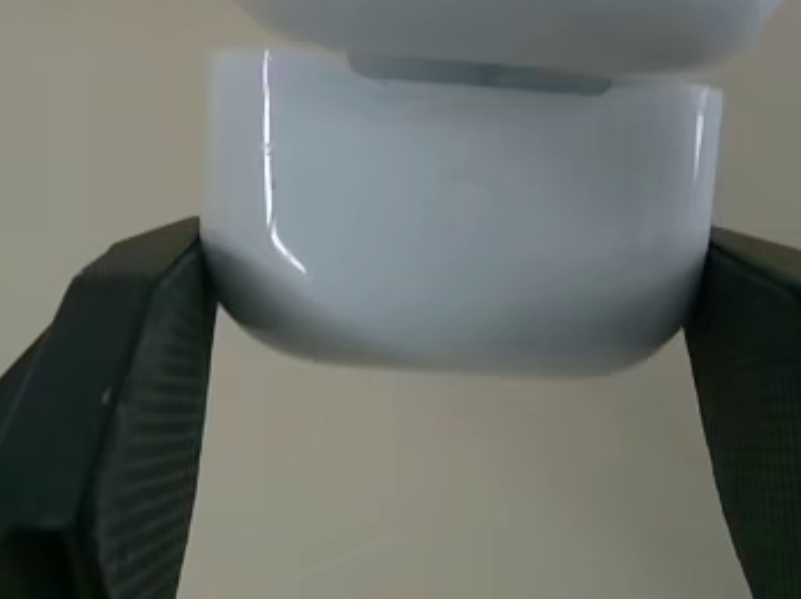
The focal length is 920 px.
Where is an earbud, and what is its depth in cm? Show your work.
Location: (467, 184)
Endpoints: (213, 74), (717, 111)
Span in pixels = sqrt((717 - 213)**2 + (111 - 74)**2) = 505 px
Real span ~ 4.9 cm
Distance = focal length * real span / span in pixels = 920 * 4.9 / 505 = 8.9 cm
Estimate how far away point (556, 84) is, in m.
0.086
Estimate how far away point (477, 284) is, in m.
0.085
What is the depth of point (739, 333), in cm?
8.2
